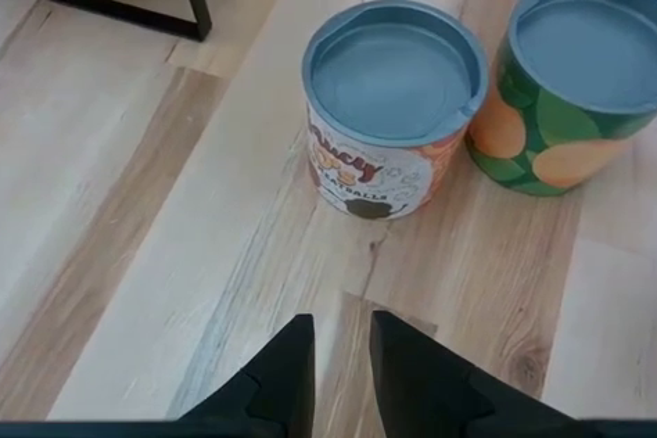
For a straight-on approach to the green-and-orange can at pixel <602, 57>, shift the end effector 4.0 inches to the right and 2.7 inches up.
Measured along the approach axis, the fingertips are short of the short can at pixel <395, 78> by 3.2 inches.
Looking down the gripper's axis, the fingertips are behind the green-and-orange can at pixel <602, 57> by 3.2 inches.
The short can at pixel <395, 78> lies to the gripper's right.
